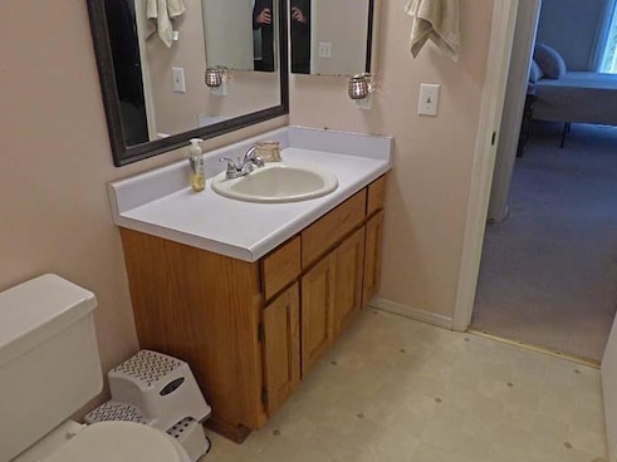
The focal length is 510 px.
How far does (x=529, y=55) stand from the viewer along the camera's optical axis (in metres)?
3.10

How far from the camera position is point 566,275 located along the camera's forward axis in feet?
9.50

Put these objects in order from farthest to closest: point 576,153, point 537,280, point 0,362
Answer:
point 576,153, point 537,280, point 0,362

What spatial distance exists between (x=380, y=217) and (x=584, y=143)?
4703mm

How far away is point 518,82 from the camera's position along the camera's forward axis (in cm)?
314

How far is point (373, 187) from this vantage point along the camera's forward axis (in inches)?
84.3

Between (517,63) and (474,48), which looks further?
(517,63)

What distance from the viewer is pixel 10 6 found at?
1219 millimetres

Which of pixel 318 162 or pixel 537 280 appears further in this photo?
pixel 537 280

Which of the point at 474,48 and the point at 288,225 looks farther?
the point at 474,48

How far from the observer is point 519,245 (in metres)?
3.27

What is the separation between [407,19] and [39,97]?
1.35 meters

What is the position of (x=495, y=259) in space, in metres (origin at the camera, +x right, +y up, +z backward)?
(1.13, -0.17, -3.07)

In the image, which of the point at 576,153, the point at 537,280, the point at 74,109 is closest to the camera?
the point at 74,109

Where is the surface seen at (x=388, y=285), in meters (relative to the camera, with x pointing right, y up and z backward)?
(0.39, -0.27, -2.47)

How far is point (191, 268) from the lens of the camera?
1.53 meters

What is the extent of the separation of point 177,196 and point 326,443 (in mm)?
999

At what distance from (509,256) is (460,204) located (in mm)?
1154

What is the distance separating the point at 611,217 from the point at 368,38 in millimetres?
2677

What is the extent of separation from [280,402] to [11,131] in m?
1.17

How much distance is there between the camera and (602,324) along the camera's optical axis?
244 centimetres

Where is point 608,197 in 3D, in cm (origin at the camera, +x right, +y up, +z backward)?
(245, 27, -417)

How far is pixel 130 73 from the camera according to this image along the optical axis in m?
1.56
